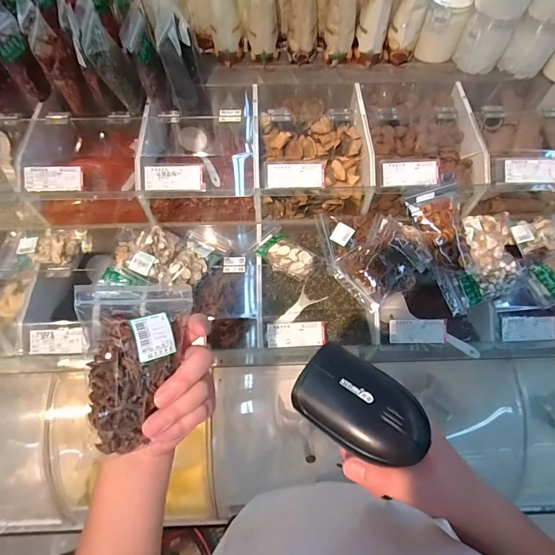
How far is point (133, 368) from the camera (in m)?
0.29
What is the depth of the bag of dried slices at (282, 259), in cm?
63.7
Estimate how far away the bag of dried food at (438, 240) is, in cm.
60.8
